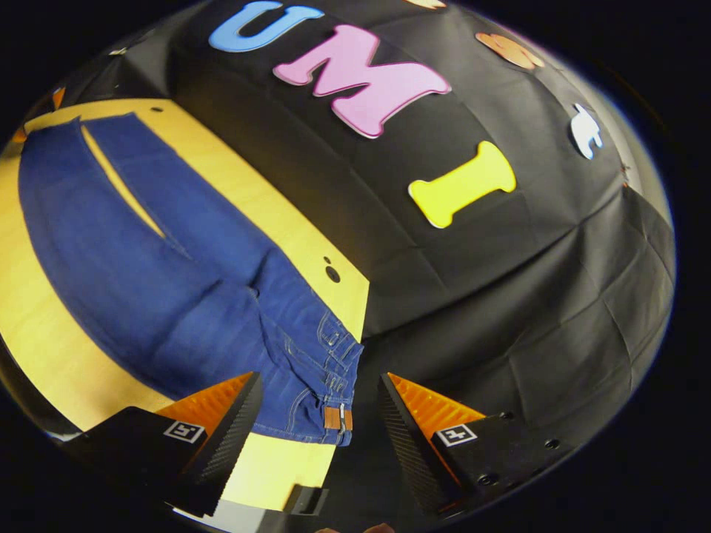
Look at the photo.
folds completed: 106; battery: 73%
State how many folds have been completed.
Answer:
106 folds have been completed.
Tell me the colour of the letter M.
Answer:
The letter M is pink.
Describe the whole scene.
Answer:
A pair of blue jeans lies on a yellow board, seen through a round wide-angle view between two gripper fingers. Behind it is a creased black cloth decorated with colourful cut-out letters.
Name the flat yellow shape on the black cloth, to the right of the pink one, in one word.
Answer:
Letter
Estimate depth: the jeans at (x=157, y=266). Answer in centimeters. Roughly is fine. Leave out the unit.
Answer:
21
